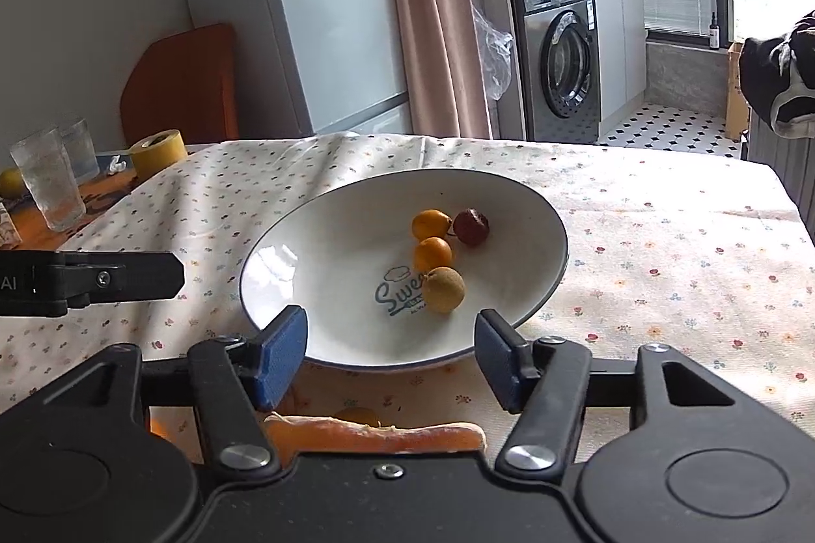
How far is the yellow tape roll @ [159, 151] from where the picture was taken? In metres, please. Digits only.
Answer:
0.599
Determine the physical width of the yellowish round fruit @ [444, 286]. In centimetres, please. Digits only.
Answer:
2.6
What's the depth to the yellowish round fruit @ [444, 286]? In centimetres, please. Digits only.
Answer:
28.4
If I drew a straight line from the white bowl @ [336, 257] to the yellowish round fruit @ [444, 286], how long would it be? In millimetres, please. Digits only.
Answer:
101
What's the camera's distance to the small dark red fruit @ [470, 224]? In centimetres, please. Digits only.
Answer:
33.0
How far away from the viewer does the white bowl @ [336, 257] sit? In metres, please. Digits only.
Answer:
0.354
